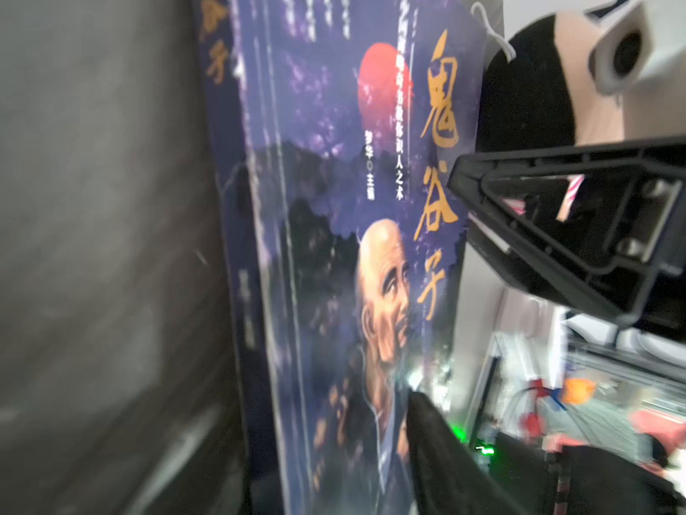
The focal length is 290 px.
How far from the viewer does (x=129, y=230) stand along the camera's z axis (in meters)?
0.061

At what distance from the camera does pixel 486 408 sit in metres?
0.333

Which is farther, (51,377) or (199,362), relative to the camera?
(199,362)

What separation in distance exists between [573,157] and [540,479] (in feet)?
0.959

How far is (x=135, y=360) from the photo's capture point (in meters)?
0.066

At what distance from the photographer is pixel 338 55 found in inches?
2.77

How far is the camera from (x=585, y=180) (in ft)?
0.390

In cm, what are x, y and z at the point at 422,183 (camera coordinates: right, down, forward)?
(3.5, -3.1, 12.7)

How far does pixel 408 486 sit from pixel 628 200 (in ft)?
0.492

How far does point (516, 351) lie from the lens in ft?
1.233

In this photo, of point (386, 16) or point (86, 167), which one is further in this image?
point (386, 16)

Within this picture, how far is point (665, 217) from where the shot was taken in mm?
94

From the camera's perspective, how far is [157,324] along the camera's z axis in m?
0.069

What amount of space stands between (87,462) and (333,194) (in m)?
0.080

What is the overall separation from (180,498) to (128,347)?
44mm

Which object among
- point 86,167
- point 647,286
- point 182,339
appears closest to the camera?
point 86,167

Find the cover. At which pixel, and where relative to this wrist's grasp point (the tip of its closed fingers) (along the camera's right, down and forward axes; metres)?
(338, 222), offset (0.001, -0.057, -0.012)

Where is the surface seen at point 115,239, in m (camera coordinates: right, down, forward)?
(-0.048, -0.004, 0.059)
